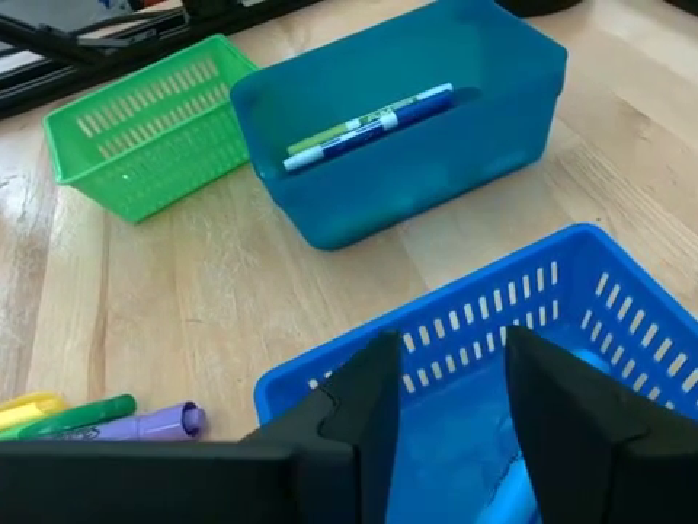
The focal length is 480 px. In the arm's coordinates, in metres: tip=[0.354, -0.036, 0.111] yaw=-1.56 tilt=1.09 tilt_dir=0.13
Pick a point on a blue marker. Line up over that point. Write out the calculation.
Blue marker: pixel (514, 488)
Going straight down, the gripper lands at: (488, 488)
Error right in the image ≈ 0.010 m
Error up in the image ≈ -0.003 m
Image right, in the arm's axes = (cos(yaw), sin(yaw)) = (cos(-1.56), sin(-1.56)) = (0.011, -1.000)
Image up, in the arm's axes = (-sin(yaw), cos(yaw)) = (1.000, 0.011)
Move = error right · image right + error up · image up = 0.010 · (0.011, -1.000) + (-0.003) · (1.000, 0.011) = (-0.003, -0.010) m
Goal = tip + move = (0.354, -0.036) + (-0.003, -0.010) = (0.351, -0.046) m
Distance to move = √((-0.003)² + (-0.010)²) = 0.010 m
Lined up to begin with (within 0.02 m)? 0.010 < 0.02, so yes
